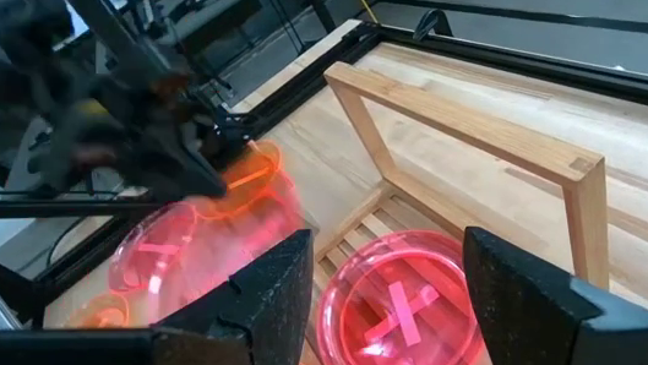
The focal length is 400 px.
camera depth of pixel column 647, row 225 ... 303 mm
camera depth of pixel column 581, row 113 ... 410 mm
farther target (pixel column 23, row 168, pixel column 561, row 31) ... Pixel column 561, row 31
distance between pixel column 23, row 168 and pixel column 317, row 295 ... 927 mm
